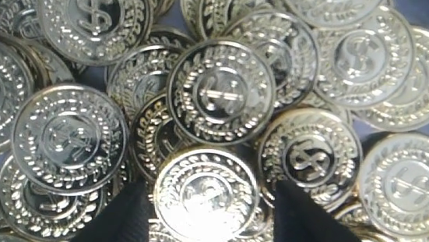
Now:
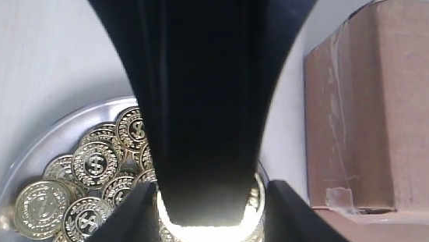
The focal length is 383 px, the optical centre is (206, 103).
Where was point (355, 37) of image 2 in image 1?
out of view
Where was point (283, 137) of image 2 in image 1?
out of view
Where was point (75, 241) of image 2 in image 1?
[43, 174]
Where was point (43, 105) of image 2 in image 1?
out of view
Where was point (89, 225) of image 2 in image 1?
[72, 145]
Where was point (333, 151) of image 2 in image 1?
out of view
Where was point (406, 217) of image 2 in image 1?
out of view
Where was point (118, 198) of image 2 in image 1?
[140, 95]
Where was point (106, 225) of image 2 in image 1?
on the gripper
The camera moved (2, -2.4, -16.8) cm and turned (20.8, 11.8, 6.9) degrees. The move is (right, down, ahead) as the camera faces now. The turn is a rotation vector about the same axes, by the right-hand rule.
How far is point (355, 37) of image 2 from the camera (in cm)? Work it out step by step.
Match in image 1: out of view, so can't triangulate
Depth ≈ 26.8 cm
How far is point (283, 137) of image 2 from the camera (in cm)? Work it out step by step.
Match in image 1: out of view, so can't triangulate
Depth ≈ 32.3 cm
